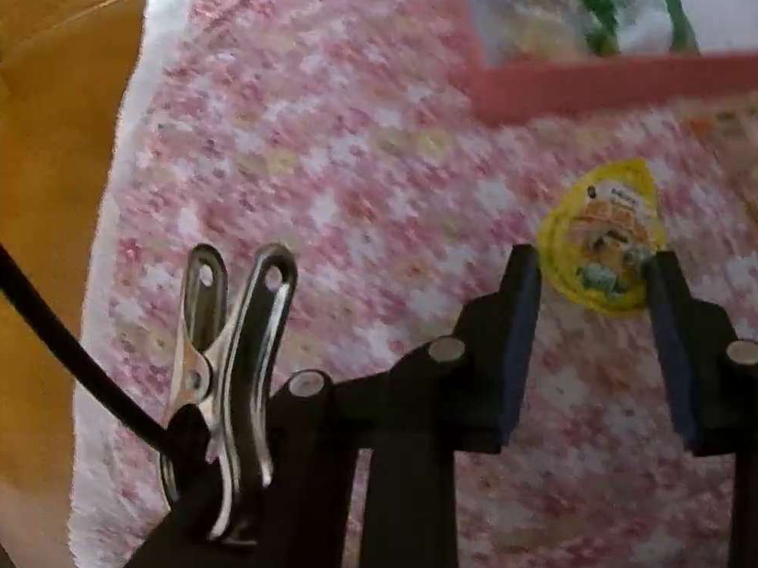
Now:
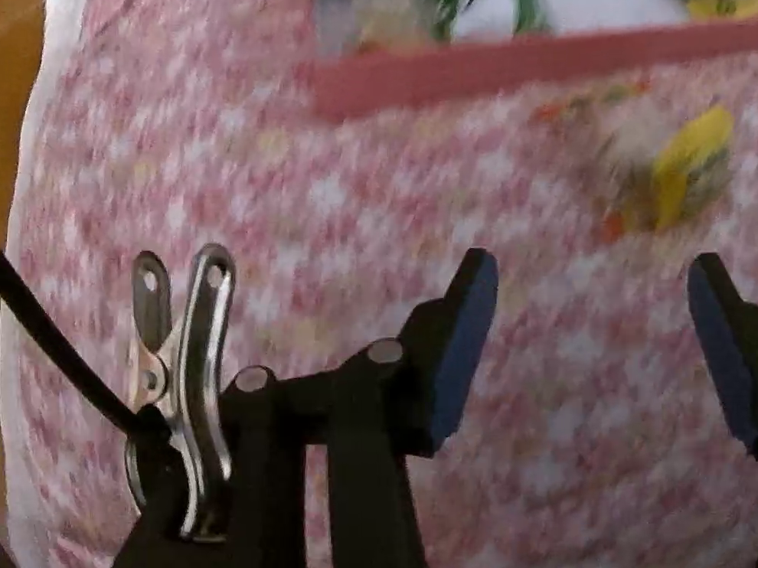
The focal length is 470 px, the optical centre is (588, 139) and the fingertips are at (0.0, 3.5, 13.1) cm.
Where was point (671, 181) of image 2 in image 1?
out of view
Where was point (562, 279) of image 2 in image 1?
[722, 276]
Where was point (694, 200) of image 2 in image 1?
out of view
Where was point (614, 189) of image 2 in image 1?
out of view
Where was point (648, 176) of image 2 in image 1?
out of view
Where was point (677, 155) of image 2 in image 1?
out of view
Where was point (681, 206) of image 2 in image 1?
out of view
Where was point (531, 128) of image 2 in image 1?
[685, 138]
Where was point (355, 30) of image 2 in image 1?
[511, 38]
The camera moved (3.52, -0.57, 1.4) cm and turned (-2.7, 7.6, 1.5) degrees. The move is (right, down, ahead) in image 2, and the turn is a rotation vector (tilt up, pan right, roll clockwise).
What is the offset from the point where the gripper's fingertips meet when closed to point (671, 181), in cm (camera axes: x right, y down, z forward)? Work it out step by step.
In image 1: out of view, so can't triangulate
Estimated depth ≈ 14.8 cm
Right of the camera = (x - centre x) * depth / focal length = (671 - 588) * 14.8 / 470 = 2.6 cm
Down from the camera = (y - centre y) * depth / focal length = (181 - 139) * 14.8 / 470 = 1.3 cm
From the fingertips = (right, down, depth) - fingertips = (2.6, 1.3, 14.8) - (0.0, 3.5, 13.1) = (2.6, -2.2, 1.7) cm
Is that point where the fingertips would close? no
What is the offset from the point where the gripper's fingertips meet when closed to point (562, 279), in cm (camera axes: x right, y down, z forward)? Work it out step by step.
In image 1: (722, 276)
Lens distortion: too large to triangulate
Estimated depth ≈ 14.8 cm
Right of the camera = (x - centre x) * depth / focal length = (562 - 588) * 14.8 / 470 = -0.8 cm
Down from the camera = (y - centre y) * depth / focal length = (279 - 139) * 14.8 / 470 = 4.4 cm
From the fingertips = (right, down, depth) - fingertips = (-0.8, 4.4, 14.8) - (0.0, 3.5, 13.1) = (-0.8, 0.9, 1.7) cm
Is that point where the fingertips would close? maybe
